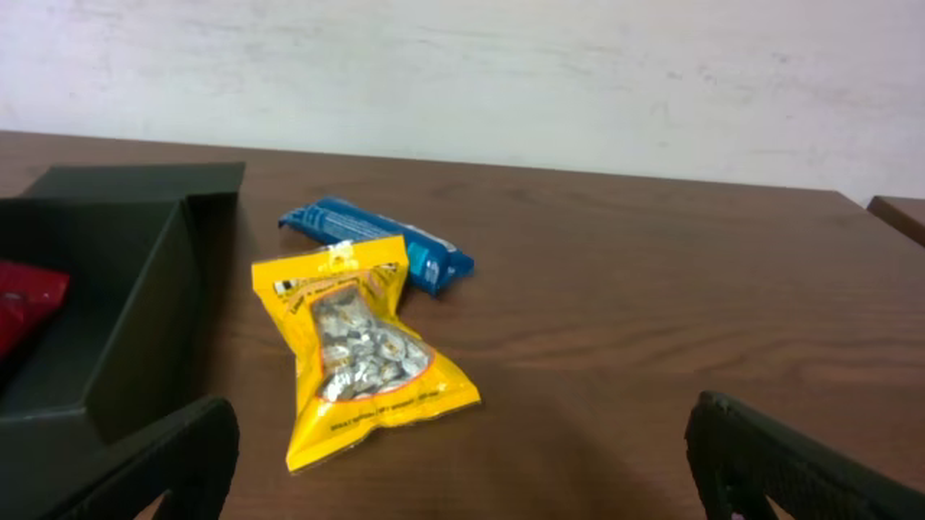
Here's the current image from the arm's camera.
<question>find the forward offset of the yellow bag at (377, 382) from the fingertips along the approach axis
[a] 0.068 meters [b] 0.143 meters</question>
<answer>b</answer>
<question>Would the hand remain short of the red bag at (33, 286) following a 0.08 meters forward move along its axis?
[a] No [b] Yes</question>
<answer>b</answer>
<question>How far must the end effector move forward until its tips are level with the dark blue snack packet?
[a] 0.309 meters [b] 0.191 meters</question>
<answer>a</answer>
<question>Which way is the dark blue snack packet from the gripper, left or right?
[a] right [b] left</question>
<answer>b</answer>
<question>Which way, and how far, should the hand shift sideways to be centered on the red bag at (33, 286)?
[a] left: 0.290 meters [b] right: 0.290 meters</question>
<answer>a</answer>
<question>In which lateral direction, left or right, does the yellow bag at (377, 382) sit relative to the gripper?
[a] left [b] right</question>
<answer>a</answer>
